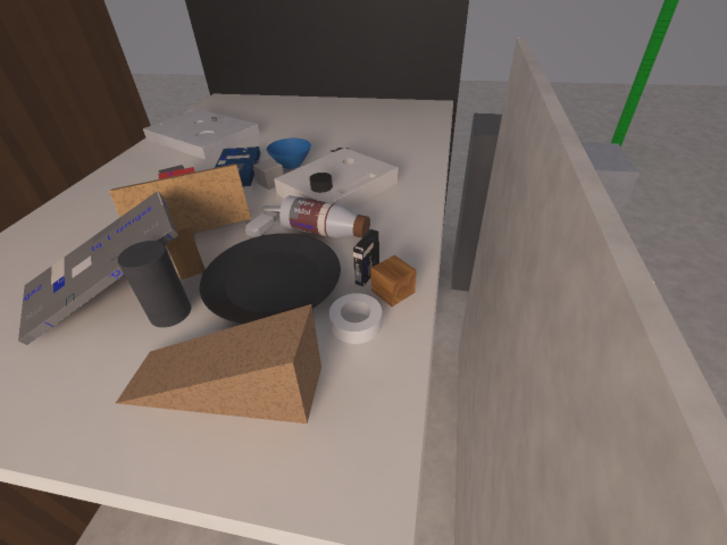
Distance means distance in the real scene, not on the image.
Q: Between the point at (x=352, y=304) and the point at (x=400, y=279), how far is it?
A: approx. 0.059 m
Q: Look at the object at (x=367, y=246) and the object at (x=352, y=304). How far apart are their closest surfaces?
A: approx. 0.031 m
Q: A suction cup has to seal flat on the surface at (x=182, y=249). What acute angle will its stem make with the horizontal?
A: approx. 0°
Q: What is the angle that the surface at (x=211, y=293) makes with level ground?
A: approx. 22°
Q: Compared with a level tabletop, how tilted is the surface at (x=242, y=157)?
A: approx. 0°
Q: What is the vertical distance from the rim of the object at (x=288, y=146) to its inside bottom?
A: approx. 0.029 m
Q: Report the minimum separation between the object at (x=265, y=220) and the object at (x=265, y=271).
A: approx. 0.015 m
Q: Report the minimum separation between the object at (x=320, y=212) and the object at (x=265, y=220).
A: approx. 0.020 m
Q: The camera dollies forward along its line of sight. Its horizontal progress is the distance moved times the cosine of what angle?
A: approx. 40°
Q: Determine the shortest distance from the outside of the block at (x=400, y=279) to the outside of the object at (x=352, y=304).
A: approx. 0.018 m
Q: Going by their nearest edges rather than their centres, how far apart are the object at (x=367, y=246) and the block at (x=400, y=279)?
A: approx. 0.012 m
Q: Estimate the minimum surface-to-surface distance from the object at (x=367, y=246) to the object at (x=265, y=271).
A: approx. 0.018 m
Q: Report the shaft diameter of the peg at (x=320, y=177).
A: approx. 0.034 m
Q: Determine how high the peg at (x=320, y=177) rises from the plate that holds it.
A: approx. 0.017 m
